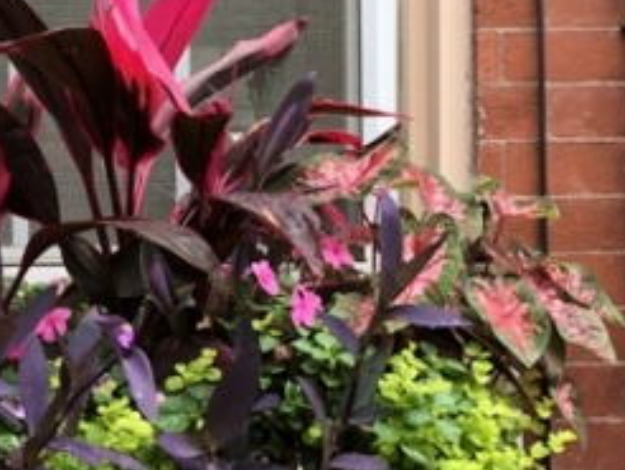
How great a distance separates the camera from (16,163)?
201cm

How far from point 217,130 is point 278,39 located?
0.30m

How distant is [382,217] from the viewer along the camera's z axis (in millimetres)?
1965

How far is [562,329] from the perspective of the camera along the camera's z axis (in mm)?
2166

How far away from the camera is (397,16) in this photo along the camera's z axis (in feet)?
8.27

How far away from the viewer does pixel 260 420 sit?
6.49 feet

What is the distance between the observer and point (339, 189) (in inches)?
82.3

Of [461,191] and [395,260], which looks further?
[461,191]

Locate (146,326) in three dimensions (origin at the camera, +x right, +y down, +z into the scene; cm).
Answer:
(-23, 13, 201)

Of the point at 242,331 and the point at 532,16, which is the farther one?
the point at 532,16

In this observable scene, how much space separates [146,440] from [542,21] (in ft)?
3.30

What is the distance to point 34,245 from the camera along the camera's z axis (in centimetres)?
193

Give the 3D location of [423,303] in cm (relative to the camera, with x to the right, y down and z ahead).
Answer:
(15, 10, 203)

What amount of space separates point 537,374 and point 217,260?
57 cm

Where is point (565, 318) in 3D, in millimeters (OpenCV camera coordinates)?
(373, 125, 2175)

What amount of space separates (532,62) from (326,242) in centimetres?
59

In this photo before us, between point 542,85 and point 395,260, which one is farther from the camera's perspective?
point 542,85

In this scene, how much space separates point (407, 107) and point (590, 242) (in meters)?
0.38

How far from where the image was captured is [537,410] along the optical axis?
2.15 m

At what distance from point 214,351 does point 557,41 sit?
33.1 inches

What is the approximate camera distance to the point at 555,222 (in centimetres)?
240
